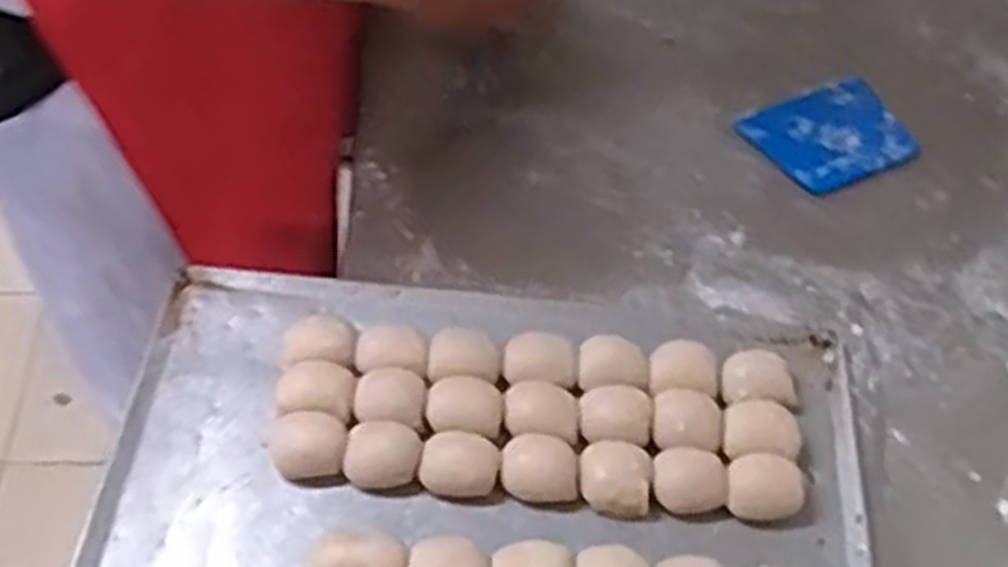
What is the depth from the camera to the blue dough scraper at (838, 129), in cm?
83.8
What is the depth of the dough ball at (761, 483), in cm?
63.4
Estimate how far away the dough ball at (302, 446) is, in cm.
64.3
